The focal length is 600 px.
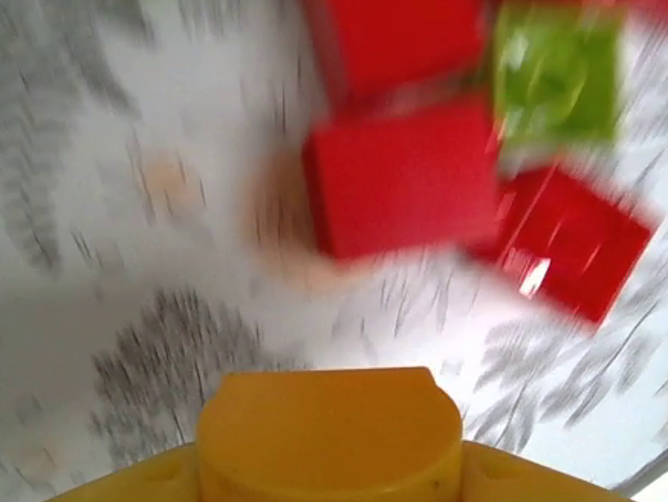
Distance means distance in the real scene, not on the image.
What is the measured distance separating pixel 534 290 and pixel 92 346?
4.40 inches

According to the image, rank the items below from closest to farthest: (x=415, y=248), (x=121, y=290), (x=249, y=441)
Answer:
(x=249, y=441)
(x=415, y=248)
(x=121, y=290)

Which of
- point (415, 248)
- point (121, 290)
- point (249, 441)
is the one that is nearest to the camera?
point (249, 441)

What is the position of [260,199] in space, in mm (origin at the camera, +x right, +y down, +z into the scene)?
(-19, -13, 156)

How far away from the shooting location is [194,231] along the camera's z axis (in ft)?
0.504

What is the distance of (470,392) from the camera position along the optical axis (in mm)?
166

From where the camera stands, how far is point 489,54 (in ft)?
0.461

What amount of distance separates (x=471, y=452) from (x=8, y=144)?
13.0 cm

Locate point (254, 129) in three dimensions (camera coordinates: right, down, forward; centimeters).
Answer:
(-2.1, -3.2, 15.4)

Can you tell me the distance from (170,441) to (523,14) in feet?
0.451

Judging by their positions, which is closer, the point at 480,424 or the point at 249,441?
the point at 249,441

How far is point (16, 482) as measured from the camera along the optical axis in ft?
0.492

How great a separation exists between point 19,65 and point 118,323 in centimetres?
6.9

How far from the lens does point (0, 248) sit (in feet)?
0.482

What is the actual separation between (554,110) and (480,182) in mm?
30

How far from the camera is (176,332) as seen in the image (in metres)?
0.154

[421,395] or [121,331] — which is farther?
[121,331]

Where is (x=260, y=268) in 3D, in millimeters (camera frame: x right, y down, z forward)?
(-19, 5, 156)

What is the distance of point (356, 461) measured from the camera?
0.072 meters

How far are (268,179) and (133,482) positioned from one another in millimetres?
93

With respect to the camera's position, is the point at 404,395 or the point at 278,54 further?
the point at 278,54

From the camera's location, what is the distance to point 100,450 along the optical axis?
153 mm

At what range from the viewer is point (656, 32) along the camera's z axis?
0.554 feet
